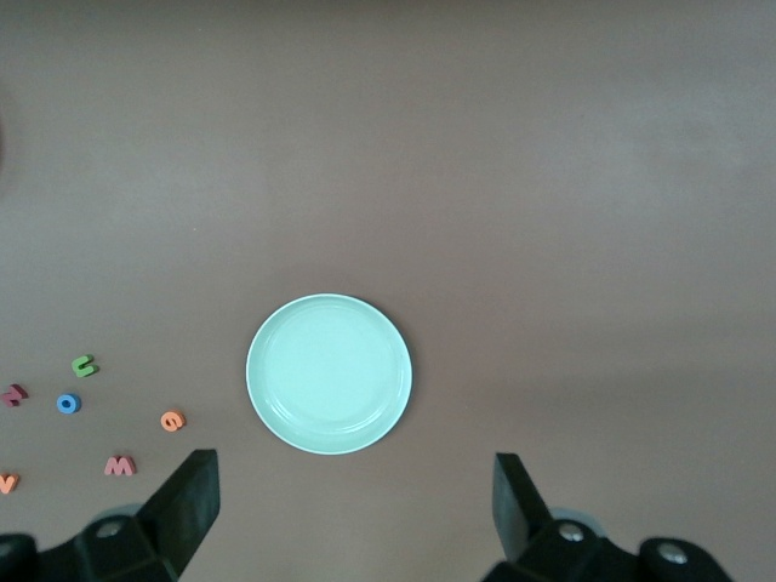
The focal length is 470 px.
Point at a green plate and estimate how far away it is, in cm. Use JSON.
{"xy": [329, 375], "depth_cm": 58.1}
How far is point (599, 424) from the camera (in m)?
0.585
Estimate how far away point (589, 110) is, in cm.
54.0
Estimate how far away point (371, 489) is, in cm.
60.2
